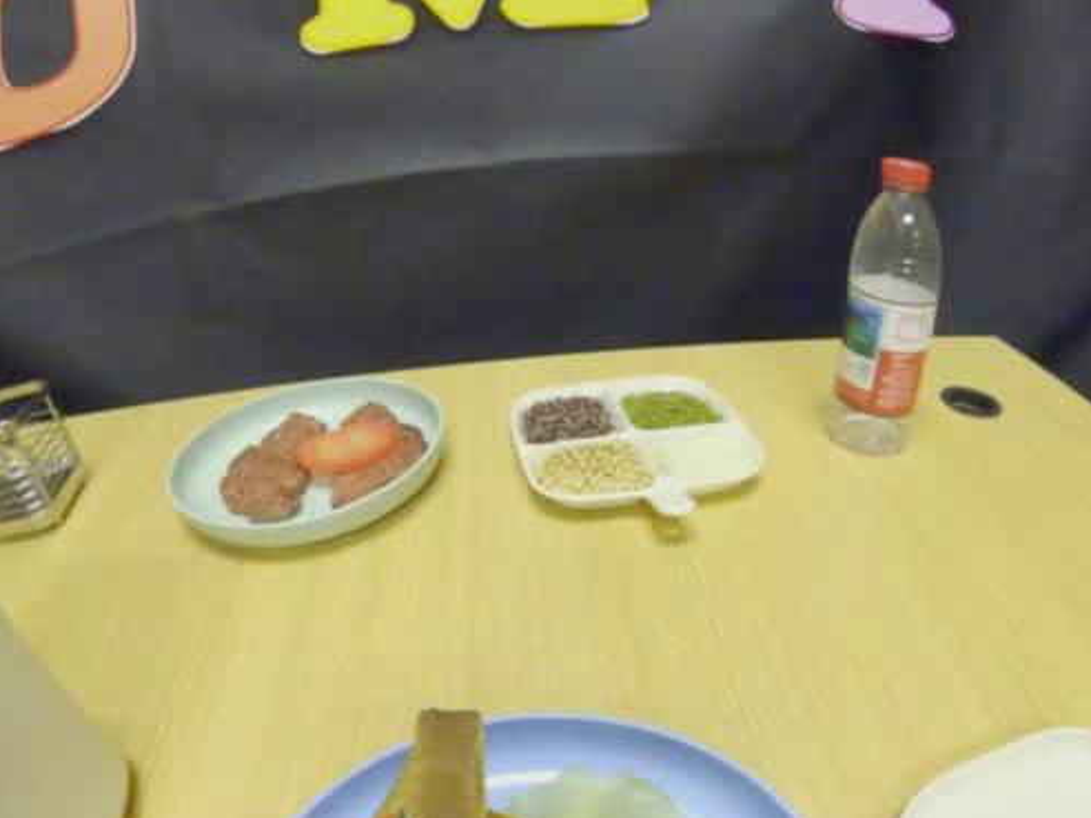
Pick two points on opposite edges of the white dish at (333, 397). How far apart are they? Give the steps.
True size ≈ 20.8 cm
Edges: (171, 500), (443, 426)
Size in the image = sqrt((443 - 171)^2 + (500 - 426)^2) = 282 px
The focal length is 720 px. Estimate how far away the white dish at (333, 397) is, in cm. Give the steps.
Distance = focal length * true size / size in the image = 720 * 20.8 / 282 = 53.1 cm
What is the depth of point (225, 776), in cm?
28.7
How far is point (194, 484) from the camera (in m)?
0.492
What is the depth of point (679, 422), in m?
0.507
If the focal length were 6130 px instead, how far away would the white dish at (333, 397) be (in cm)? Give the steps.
Distance = focal length * true size / size in the image = 6130 * 20.8 / 282 = 452.1 cm
